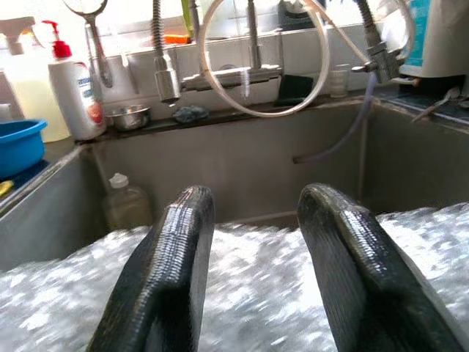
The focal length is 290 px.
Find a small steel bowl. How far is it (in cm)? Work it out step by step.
Position in the image: (133, 117)
Edge pixels: (112, 122), (148, 114)
Apparent size = sqrt((148 - 112)^2 + (122 - 114)^2) = 37 px
Real size: about 6.7 cm
Distance from the camera = focal length * real size / apparent size = 290 * 6.7 / 37 = 52.5 cm
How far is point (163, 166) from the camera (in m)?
0.562
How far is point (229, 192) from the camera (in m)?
0.597
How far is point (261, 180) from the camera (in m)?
0.593
